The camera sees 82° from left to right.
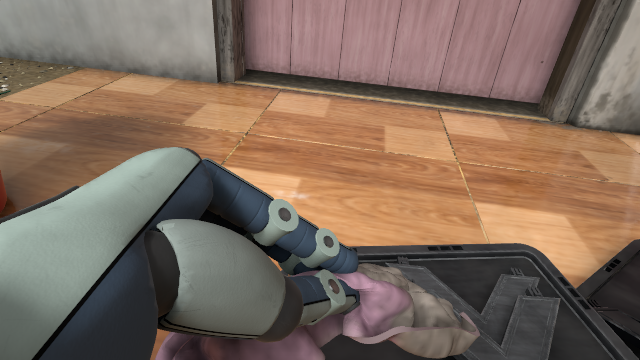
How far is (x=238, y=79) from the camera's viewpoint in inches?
39.27

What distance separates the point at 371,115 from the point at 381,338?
0.738m

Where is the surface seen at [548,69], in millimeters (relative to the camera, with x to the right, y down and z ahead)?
(580, -280, 930)

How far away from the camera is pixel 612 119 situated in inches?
33.75

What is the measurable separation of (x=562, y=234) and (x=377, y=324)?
18.63 inches

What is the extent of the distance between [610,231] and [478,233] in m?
0.202

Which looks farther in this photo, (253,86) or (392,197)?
(253,86)

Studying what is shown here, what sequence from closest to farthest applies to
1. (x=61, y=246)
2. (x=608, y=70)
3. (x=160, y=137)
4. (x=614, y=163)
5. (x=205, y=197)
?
(x=61, y=246) < (x=205, y=197) < (x=160, y=137) < (x=614, y=163) < (x=608, y=70)

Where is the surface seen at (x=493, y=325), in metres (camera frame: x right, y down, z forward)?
(0.134, 0.113, 0.284)

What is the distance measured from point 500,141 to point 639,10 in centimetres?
37.7

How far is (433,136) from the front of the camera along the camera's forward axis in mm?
765

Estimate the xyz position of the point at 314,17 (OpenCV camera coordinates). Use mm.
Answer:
(-14, -420, 948)

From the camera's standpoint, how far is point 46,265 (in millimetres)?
57

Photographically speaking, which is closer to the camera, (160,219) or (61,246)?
(61,246)

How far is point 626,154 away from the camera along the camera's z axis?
2.500ft

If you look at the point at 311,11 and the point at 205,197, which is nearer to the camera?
the point at 205,197

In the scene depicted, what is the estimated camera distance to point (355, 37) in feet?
3.145

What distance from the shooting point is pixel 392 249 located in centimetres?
34.9

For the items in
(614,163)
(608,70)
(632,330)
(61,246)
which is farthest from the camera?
(608,70)

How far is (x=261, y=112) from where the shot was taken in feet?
2.642

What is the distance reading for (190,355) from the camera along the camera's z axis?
5.12 inches

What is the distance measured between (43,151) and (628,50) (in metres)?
1.143

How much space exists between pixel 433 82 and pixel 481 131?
24.2cm
